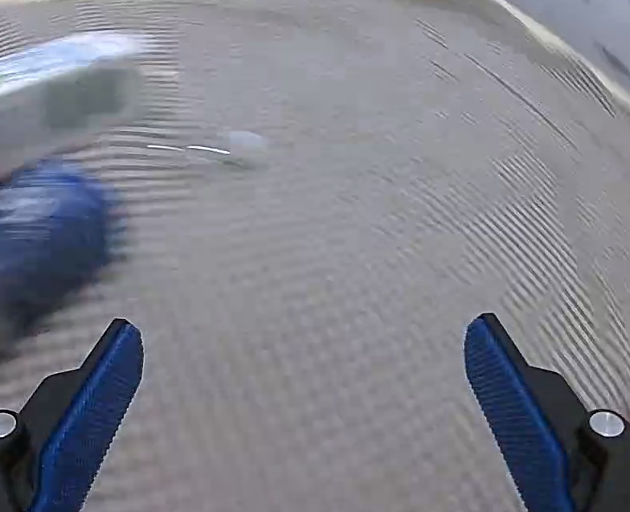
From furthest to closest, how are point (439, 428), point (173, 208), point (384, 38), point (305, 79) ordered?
point (384, 38) > point (305, 79) > point (173, 208) > point (439, 428)

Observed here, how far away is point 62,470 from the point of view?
2.78 inches

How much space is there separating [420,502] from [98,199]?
27.3cm

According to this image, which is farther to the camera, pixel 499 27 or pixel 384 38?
pixel 499 27

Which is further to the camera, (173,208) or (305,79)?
(305,79)

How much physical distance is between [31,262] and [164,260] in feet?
0.345

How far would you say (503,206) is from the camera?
506 millimetres

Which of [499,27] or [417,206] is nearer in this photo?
[417,206]

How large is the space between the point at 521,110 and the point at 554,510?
71.5cm

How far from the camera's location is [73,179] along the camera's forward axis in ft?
0.923

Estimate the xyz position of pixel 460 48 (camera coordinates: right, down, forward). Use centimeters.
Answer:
(25.4, -34.9, 76.9)

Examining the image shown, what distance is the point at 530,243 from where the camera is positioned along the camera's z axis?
476 mm

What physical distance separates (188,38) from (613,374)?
0.611 metres

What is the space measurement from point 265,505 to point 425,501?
10.0 cm

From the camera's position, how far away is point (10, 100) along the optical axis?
0.301 meters

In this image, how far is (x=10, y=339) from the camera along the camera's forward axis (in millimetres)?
262

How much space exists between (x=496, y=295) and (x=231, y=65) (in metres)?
0.390

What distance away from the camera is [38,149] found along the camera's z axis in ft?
1.134

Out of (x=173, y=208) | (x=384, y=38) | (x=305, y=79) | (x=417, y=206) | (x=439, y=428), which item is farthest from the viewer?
(x=384, y=38)

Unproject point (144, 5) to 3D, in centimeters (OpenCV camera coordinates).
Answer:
(-24.4, -35.2, 60.9)

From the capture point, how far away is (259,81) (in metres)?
0.538

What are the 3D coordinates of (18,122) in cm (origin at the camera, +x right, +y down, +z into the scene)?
(-22.4, -9.5, 31.5)

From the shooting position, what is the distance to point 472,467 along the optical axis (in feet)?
0.994
